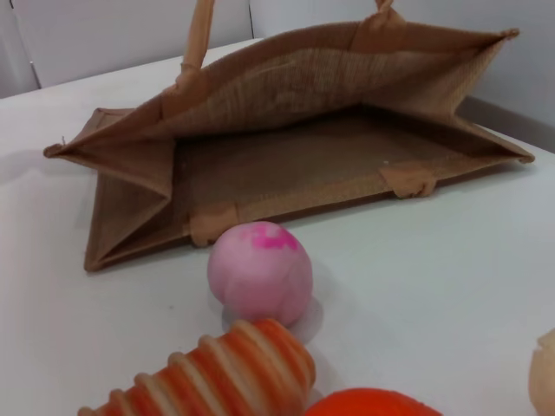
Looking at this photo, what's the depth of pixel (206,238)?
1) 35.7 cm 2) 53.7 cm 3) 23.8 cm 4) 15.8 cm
1
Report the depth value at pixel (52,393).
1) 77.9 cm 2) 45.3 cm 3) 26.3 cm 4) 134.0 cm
3
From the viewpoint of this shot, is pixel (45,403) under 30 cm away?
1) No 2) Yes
2
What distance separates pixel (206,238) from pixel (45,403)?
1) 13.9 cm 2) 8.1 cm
1
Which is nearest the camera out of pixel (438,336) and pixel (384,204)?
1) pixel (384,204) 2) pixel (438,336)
2
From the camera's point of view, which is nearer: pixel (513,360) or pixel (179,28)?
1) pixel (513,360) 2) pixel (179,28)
1
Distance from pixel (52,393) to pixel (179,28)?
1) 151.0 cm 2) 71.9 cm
2
